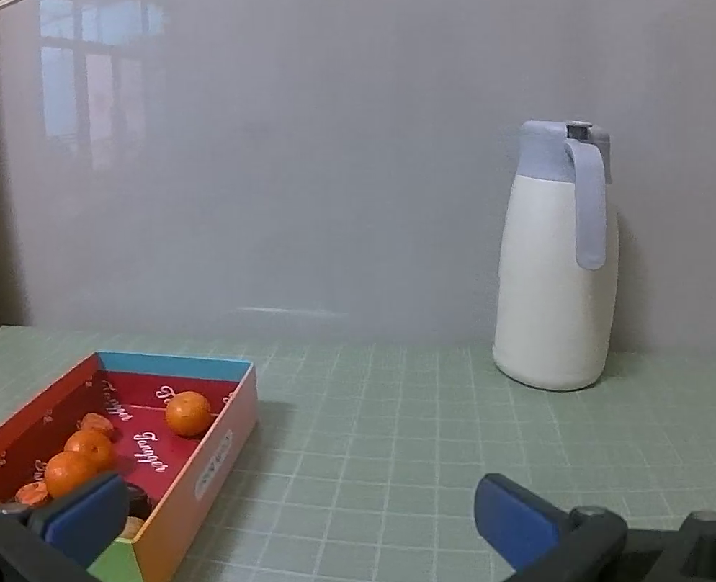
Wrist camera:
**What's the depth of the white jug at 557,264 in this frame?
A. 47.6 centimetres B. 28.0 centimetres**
A.

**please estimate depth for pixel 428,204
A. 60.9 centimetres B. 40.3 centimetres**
A.

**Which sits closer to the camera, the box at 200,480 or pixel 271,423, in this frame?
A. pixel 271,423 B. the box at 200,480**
B.

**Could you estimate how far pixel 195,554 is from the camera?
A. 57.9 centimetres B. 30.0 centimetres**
B.

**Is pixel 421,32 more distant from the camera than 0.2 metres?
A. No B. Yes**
B.

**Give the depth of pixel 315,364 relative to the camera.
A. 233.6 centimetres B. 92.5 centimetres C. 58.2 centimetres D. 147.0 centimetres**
C.

